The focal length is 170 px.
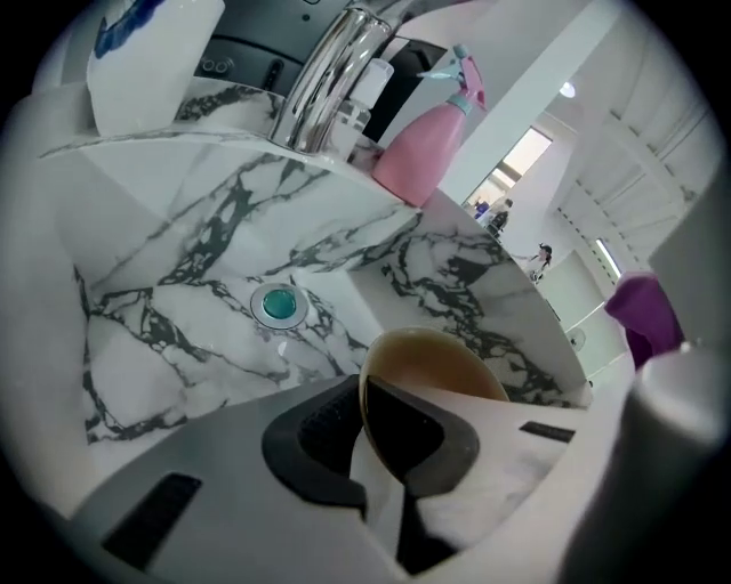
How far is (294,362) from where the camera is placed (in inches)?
5.75

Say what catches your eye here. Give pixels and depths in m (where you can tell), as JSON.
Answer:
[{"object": "bowl", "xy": [441, 355], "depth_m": 0.139}, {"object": "sink", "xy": [194, 318]}]

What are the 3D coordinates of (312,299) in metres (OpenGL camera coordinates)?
(-0.061, -0.009, -0.200)

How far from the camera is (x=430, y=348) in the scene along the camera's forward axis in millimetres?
139

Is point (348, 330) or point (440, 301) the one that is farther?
point (440, 301)

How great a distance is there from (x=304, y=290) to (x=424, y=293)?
0.177m

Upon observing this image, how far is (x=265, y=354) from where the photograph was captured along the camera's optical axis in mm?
136

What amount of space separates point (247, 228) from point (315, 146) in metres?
0.097

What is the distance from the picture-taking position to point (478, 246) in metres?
0.198

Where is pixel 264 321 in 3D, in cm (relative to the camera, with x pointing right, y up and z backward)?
(-9.7, -2.8, -15.4)

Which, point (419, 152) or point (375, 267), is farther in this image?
point (375, 267)

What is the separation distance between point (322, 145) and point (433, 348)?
21.0 cm

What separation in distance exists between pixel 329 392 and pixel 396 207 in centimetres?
20.5

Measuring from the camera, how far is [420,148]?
16.0 centimetres

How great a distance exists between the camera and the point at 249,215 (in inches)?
4.64

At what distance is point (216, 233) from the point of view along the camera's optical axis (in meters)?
0.112

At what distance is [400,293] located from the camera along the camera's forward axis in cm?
29.3

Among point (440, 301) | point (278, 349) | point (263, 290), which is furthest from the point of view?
point (440, 301)
